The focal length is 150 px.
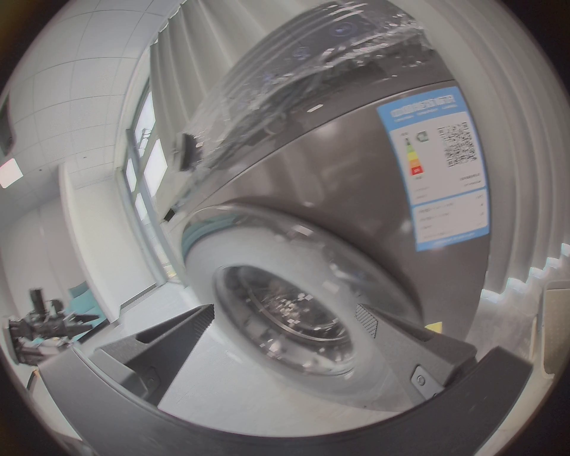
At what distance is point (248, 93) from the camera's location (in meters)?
0.109

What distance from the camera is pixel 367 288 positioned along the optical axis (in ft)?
0.446

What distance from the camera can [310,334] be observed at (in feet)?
1.158

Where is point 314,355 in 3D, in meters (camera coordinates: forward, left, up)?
(0.296, -0.069, -0.303)

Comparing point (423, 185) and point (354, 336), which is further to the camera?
point (354, 336)

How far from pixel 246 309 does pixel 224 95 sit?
1.419ft

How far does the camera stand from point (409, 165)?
81 millimetres

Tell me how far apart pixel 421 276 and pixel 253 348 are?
0.426 metres

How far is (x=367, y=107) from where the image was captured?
79mm

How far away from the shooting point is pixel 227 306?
0.337 metres

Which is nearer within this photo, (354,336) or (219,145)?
(219,145)

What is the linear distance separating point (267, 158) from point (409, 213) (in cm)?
12.4

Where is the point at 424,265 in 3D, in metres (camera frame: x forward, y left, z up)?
(0.097, -0.115, -0.031)

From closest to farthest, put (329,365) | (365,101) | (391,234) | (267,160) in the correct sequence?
1. (365,101)
2. (391,234)
3. (267,160)
4. (329,365)

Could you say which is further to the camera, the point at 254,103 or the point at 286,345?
the point at 286,345

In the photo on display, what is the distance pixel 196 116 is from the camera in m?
0.163

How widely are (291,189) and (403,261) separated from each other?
4.50 inches

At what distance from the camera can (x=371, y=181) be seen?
0.099 metres

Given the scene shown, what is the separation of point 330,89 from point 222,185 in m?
0.147

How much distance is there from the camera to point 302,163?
0.389 feet

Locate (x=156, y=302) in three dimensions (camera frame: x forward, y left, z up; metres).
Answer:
(1.891, 2.097, -1.222)

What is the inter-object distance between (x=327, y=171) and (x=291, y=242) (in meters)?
0.075

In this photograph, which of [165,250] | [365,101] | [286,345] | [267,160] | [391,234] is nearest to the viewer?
[365,101]
